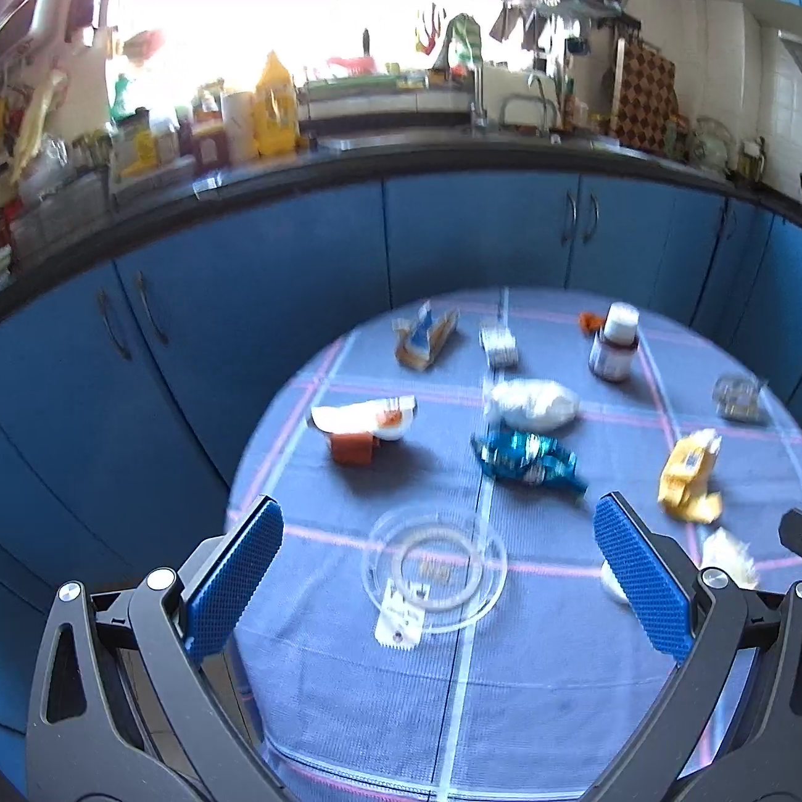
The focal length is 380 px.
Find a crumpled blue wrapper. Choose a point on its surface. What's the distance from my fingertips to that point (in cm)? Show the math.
Where the fingertips would meet: pixel (437, 497), depth ≈ 13.1 cm
Crumpled blue wrapper: pixel (526, 460), depth ≈ 25.6 cm
Forward = object depth − fingertip depth = 25.6 − 13.1 = 12.5 cm
Right of the fingertips ≈ 6.1 cm
Down from the fingertips ≈ 0.9 cm
Distance = √(forward² + right² + down²) = √(12.5² + 6.1² + 0.9²) = 13.9 cm
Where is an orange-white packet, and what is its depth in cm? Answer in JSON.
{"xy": [366, 426], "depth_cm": 26.4}
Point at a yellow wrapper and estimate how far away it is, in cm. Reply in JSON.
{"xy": [690, 475], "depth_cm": 24.8}
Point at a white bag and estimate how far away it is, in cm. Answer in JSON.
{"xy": [532, 405], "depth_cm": 30.0}
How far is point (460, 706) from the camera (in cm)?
15.9
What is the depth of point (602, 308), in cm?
46.6
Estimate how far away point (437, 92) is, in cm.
81.0
